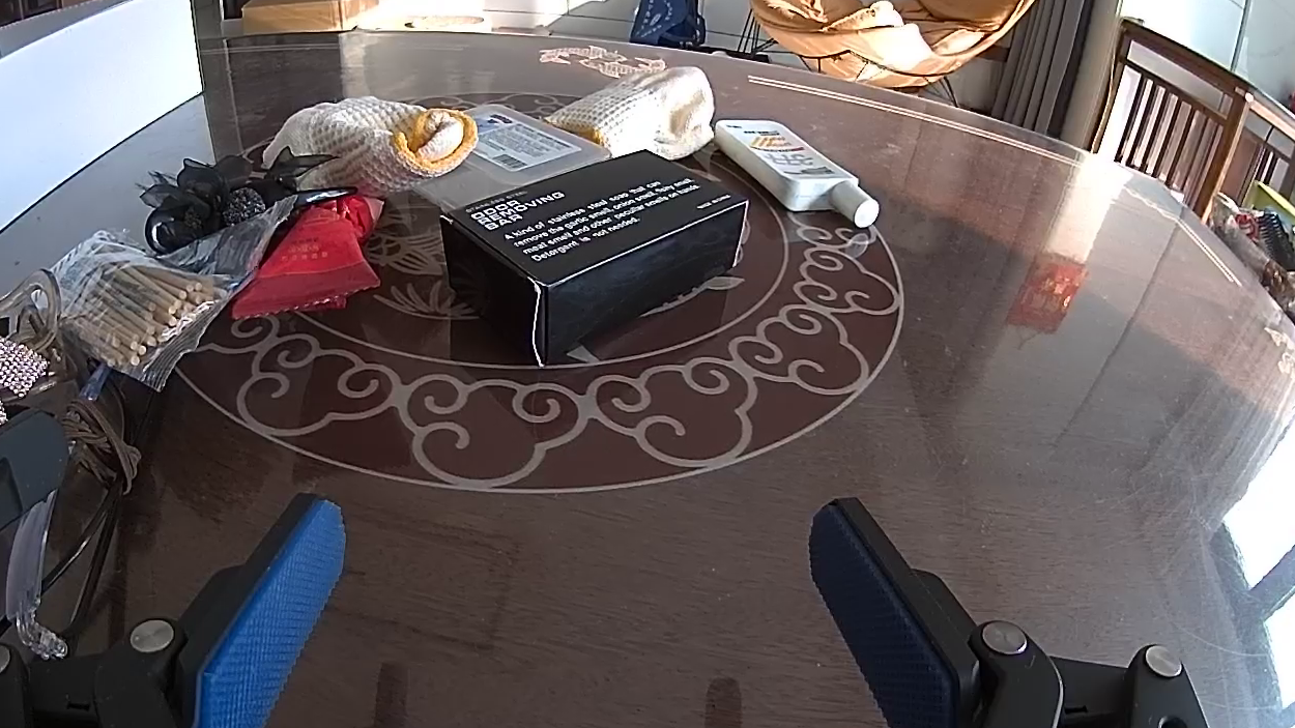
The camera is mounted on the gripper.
Question: Need to know how long the black box seen at (563, 258) is before moving on.
a: 7.1 in
b: 19.1 in
c: 11.6 in
d: 4.3 in
Answer: d

Question: What's the depth of the black box seen at (563, 258) in this frame?
a: 4.1 in
b: 7.6 in
Answer: b

Question: What's the as-the-crow-flies distance from the white bottle seen at (794, 169) to the red pouch seen at (315, 267)?
a: 37.0 in
b: 9.4 in
c: 14.8 in
d: 23.4 in
Answer: b

